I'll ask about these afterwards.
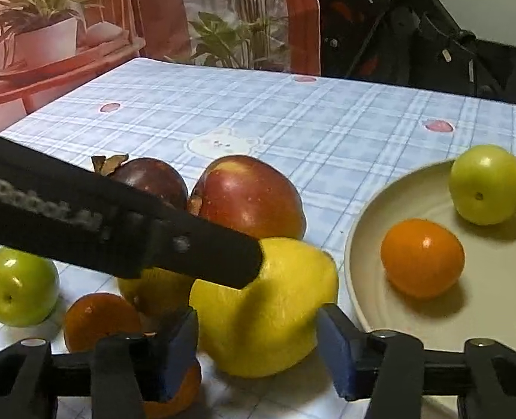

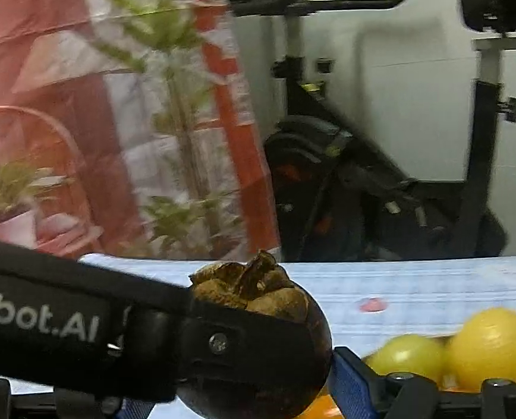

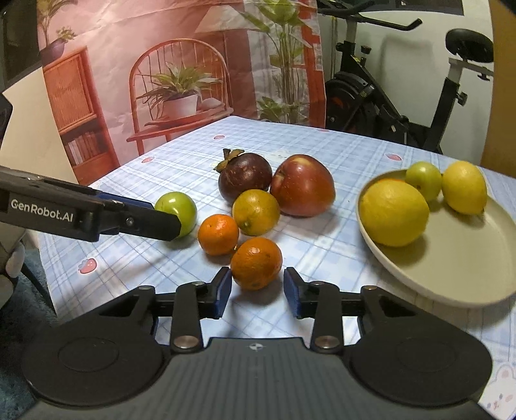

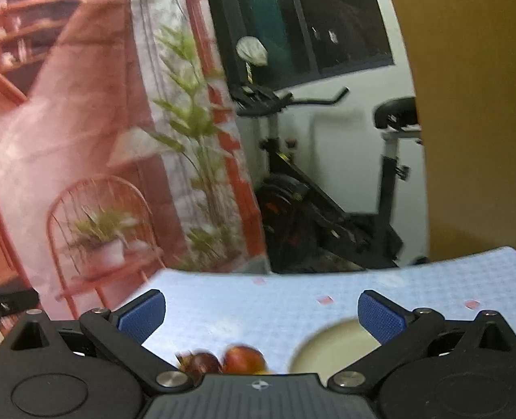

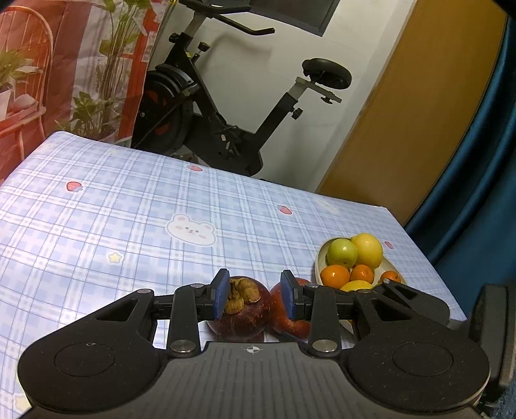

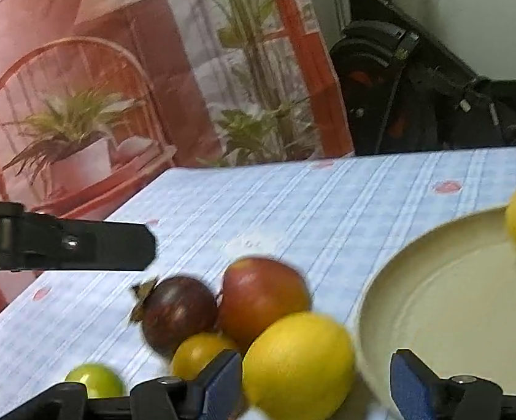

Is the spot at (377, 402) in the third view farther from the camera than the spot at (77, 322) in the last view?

No.

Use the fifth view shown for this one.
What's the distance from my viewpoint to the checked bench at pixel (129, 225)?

~26.3 centimetres.

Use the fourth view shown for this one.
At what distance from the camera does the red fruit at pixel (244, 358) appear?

~35.1 centimetres.

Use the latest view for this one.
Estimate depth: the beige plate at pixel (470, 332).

~23.0 centimetres.

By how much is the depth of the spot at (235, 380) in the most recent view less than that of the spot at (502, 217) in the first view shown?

10.1 centimetres.

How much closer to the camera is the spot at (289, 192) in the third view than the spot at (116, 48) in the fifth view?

39.7 centimetres.

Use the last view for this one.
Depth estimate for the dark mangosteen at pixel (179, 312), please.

~27.6 centimetres.

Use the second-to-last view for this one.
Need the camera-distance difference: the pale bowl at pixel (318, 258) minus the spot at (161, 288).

~10.1 centimetres.

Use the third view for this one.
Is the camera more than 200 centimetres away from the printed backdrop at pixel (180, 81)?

No.

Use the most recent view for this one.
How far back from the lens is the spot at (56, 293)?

~48.7 centimetres.

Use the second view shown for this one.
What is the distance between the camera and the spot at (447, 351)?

~22.5 centimetres.

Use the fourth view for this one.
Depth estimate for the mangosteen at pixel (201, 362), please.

~35.7 centimetres.

